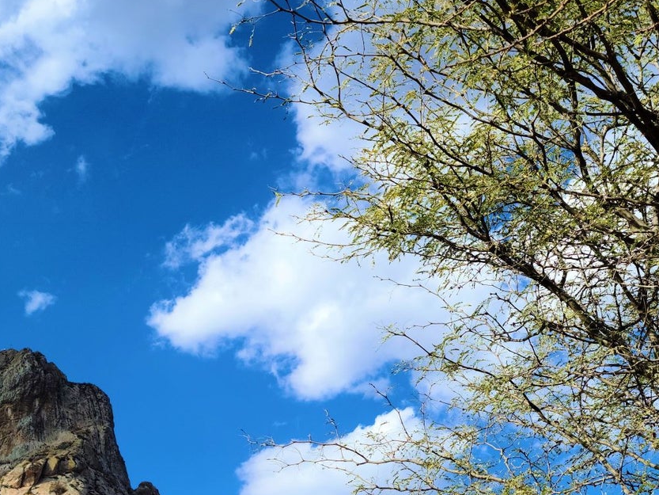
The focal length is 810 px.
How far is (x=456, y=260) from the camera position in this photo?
14.5 feet

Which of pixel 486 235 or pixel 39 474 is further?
pixel 39 474

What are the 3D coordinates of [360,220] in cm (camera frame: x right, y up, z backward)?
(18, 15, -440)

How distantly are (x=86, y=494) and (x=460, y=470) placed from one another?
4355cm

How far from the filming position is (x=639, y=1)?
250 centimetres

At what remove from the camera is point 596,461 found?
379 cm

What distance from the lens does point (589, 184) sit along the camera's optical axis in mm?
3454

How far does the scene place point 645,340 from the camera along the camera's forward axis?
3956 millimetres

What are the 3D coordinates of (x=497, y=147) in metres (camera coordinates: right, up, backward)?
(0.84, 0.50, -3.96)

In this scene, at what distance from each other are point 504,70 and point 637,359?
5.18 ft

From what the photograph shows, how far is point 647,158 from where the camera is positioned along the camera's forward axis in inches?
153

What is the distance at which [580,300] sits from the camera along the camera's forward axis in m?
4.18

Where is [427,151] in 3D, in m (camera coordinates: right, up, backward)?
(0.51, 0.48, -4.05)

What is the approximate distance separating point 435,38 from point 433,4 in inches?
13.8

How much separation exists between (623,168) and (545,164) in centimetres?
37

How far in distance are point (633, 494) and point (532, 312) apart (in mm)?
1143

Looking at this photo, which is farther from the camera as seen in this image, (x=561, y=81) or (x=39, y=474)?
(x=39, y=474)

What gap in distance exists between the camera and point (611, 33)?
2.94 meters

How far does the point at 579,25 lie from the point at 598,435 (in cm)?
251

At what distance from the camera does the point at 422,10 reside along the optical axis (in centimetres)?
254
